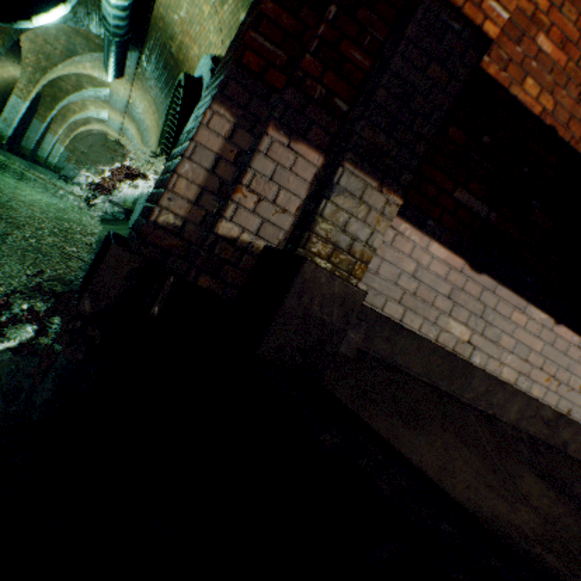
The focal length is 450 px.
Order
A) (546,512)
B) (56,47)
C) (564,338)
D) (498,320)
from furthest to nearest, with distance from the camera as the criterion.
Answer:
1. (56,47)
2. (564,338)
3. (498,320)
4. (546,512)

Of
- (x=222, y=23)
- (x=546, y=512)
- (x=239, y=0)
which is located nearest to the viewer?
(x=546, y=512)

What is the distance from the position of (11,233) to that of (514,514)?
381 cm

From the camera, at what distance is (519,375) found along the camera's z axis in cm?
334

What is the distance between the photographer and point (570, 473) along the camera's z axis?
316 cm

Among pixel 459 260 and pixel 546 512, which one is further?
pixel 459 260

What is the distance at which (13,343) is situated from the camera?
1.49m

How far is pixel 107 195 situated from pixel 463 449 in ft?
118

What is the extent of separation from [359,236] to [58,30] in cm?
1522

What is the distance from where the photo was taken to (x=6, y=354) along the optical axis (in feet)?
4.54

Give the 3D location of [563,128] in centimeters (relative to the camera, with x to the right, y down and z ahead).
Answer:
(179, -108, 306)

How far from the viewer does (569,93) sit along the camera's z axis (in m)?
3.02

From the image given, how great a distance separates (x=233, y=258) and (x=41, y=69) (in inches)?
626

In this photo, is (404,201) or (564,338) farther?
(564,338)

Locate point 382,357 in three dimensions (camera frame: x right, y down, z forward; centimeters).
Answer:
(53, 38, 273)

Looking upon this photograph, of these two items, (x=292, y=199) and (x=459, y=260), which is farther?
(x=459, y=260)

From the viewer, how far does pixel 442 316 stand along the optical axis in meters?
2.97

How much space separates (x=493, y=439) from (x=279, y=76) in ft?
7.81

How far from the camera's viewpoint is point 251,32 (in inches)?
86.8

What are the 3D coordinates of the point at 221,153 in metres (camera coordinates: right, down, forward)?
(-0.36, -0.72, 2.27)

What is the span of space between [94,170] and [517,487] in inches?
1427

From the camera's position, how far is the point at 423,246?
2810 millimetres

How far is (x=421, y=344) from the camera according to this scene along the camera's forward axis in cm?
283
